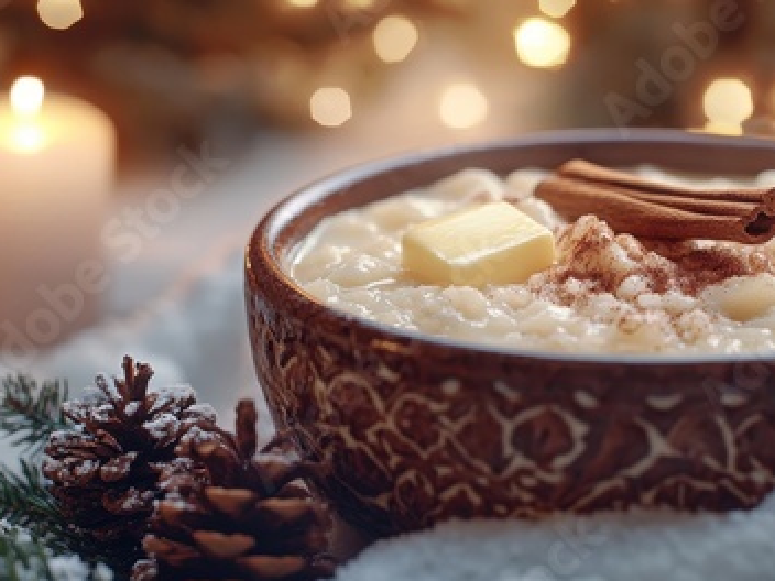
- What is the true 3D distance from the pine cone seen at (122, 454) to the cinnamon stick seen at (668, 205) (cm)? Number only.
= 16.1
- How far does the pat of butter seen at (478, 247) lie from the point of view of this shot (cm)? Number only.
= 58.1
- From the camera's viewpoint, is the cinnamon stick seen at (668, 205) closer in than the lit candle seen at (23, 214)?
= yep
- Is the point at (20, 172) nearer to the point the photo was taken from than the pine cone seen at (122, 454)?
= nope
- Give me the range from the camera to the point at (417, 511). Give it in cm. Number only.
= 53.7
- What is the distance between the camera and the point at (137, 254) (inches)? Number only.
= 35.9
